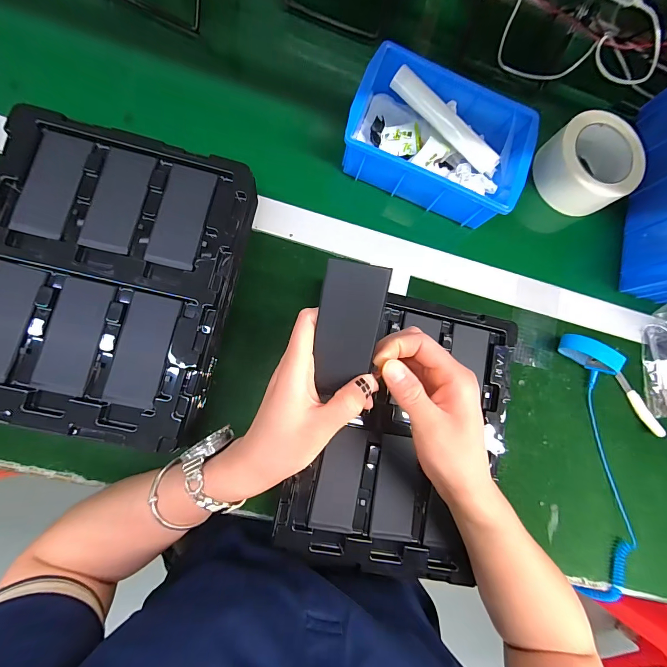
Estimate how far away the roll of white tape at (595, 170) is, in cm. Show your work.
Opposite edges: (547, 204), (633, 128)
Real size ≈ 14.5 cm
Apparent size = √((633 - 547)² + (204 - 128)²) = 115 px
Focal length ≈ 340 px
Distance from the camera = focal length · real size / apparent size = 340 · 14.5 / 115 = 42.9 cm
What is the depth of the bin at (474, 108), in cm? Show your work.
Opposite edges: (352, 101), (527, 177)
Real size ≈ 22.1 cm
Apparent size = √((527 - 352)² + (177 - 101)²) = 191 px
Distance from the camera = focal length · real size / apparent size = 340 · 22.1 / 191 = 39.3 cm
